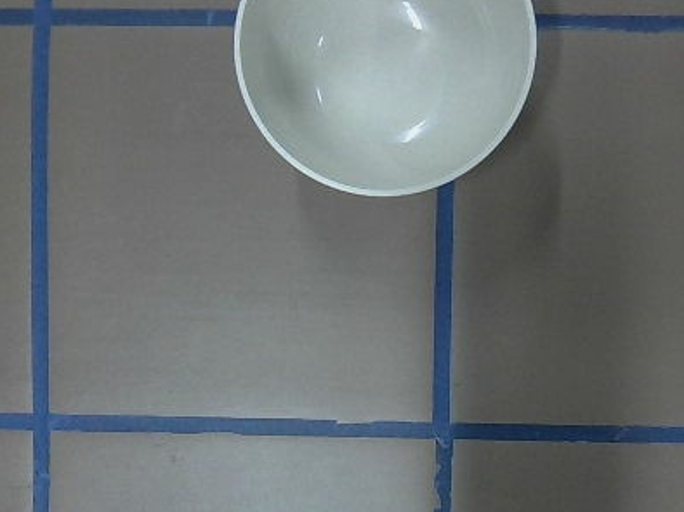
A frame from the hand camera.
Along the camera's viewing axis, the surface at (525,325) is 46.5cm out.
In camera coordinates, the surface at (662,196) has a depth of 45.8cm.
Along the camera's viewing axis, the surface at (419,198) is 47.4cm out.
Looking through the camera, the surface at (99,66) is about 49.8cm away.
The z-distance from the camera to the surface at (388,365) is 47.3cm.
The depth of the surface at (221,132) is 48.9cm.
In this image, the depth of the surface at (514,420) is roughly 46.4cm.
